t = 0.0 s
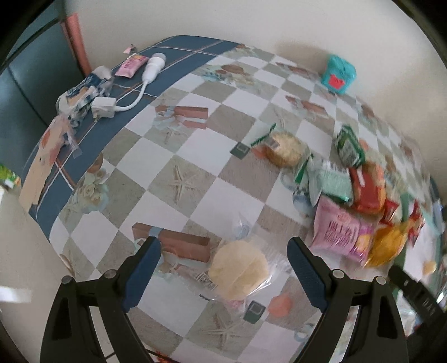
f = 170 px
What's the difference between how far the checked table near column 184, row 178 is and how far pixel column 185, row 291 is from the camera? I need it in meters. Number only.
0.050
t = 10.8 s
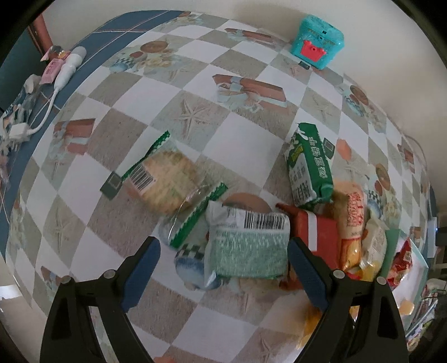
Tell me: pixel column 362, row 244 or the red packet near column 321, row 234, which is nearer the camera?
red packet near column 321, row 234
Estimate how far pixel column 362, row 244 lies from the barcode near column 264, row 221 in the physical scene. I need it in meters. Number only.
0.148
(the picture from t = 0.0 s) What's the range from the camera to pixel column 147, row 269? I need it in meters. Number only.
0.083
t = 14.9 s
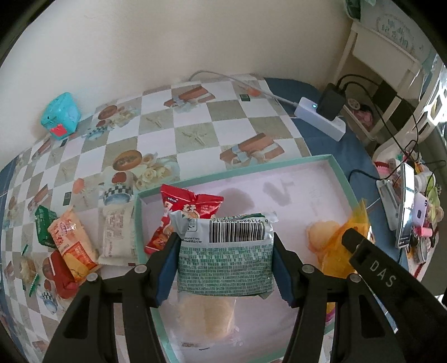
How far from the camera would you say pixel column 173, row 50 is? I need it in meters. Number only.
0.261
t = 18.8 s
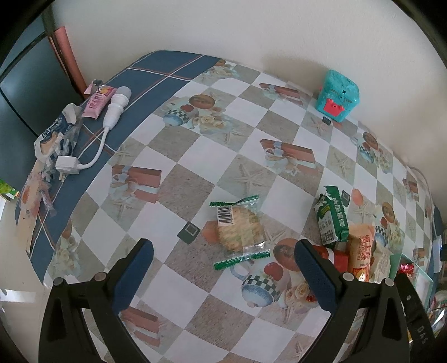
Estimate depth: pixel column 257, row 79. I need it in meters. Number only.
0.327
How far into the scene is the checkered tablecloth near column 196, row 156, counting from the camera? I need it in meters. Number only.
0.245
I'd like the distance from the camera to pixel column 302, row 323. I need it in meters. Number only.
0.160
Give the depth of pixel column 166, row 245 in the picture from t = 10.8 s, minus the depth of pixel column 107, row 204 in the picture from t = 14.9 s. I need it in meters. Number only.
-0.069
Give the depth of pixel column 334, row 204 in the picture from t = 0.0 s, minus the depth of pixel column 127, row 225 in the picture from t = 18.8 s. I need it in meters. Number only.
-0.033
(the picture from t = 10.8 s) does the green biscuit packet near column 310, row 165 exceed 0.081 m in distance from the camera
yep
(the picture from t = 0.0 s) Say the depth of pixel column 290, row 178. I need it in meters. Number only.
0.214
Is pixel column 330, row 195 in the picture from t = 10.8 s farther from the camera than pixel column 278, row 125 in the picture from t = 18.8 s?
nope
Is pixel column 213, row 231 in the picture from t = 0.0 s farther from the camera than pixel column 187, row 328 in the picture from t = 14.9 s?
yep
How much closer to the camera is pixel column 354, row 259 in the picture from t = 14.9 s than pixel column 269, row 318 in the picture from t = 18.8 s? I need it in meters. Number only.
0.089
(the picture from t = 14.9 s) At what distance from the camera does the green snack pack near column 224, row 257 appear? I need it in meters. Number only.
0.095
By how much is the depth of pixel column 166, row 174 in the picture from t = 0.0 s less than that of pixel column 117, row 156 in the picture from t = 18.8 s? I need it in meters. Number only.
0.036
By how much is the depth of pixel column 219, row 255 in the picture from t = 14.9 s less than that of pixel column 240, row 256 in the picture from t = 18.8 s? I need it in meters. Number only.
0.091
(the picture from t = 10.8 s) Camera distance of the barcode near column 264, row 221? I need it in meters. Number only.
0.125
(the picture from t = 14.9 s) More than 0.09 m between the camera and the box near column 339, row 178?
yep
